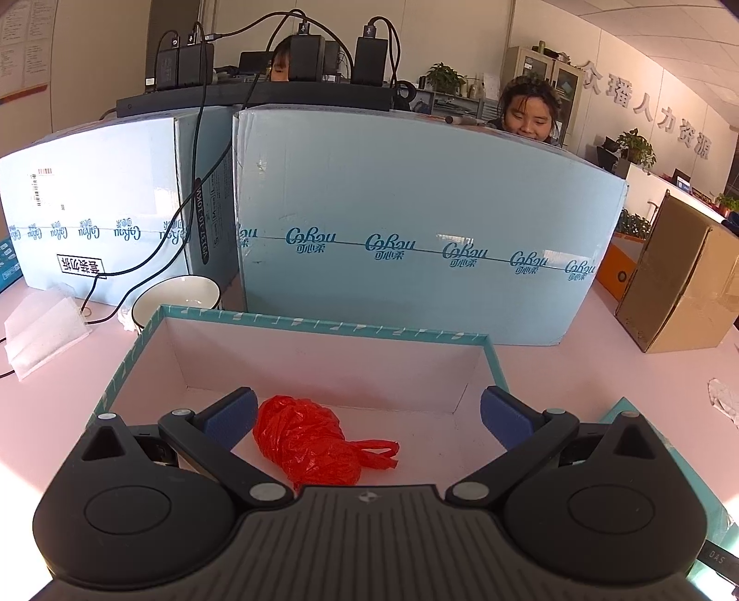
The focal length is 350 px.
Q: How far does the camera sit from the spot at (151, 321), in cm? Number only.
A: 25.0
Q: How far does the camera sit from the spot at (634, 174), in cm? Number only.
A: 203.3
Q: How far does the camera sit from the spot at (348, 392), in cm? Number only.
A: 32.3
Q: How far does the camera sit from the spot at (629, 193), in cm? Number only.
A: 214.5
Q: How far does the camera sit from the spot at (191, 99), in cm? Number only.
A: 33.4
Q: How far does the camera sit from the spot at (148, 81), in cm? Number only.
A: 191.1
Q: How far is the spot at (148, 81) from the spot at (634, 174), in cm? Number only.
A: 403.9
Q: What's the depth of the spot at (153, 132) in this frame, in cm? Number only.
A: 26.7
